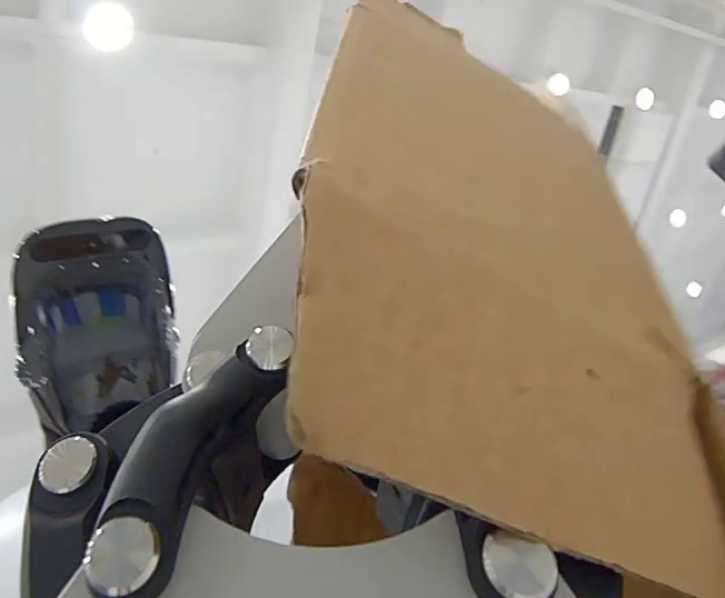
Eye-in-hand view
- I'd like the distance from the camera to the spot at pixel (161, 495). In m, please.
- roughly 0.068 m
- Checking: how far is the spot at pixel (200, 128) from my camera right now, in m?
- roughly 3.550 m
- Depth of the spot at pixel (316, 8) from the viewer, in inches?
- roughly 135.3 in
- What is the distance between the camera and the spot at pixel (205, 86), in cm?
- roughly 341.8 cm
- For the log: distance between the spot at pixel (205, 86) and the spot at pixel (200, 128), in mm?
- roughly 298 mm
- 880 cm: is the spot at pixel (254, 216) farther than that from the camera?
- no
